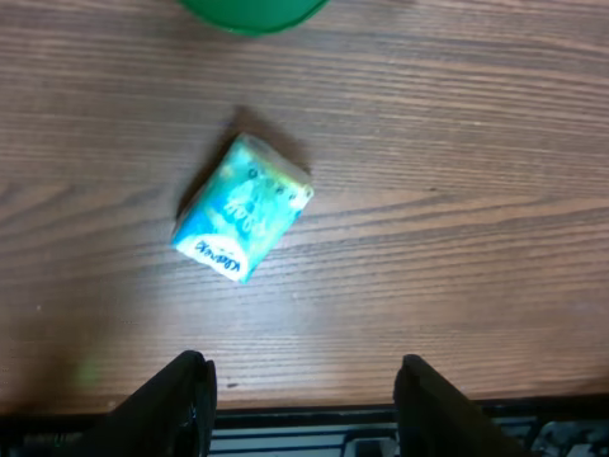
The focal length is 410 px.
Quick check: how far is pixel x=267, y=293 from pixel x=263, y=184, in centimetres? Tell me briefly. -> The estimated distance from pixel x=263, y=184 to pixel x=267, y=293 is 10.0 cm.
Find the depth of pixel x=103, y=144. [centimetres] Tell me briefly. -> From the lens, pixel x=103, y=144 is about 22.6 cm away.
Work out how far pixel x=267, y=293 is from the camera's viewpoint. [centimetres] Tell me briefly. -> Relative to the camera, pixel x=267, y=293 sits at a depth of 29.1 cm.
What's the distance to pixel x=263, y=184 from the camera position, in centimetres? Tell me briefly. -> Measured from the camera, pixel x=263, y=184 is 21.9 cm away.
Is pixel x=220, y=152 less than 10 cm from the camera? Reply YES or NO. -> NO
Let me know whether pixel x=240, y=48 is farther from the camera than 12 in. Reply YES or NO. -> NO
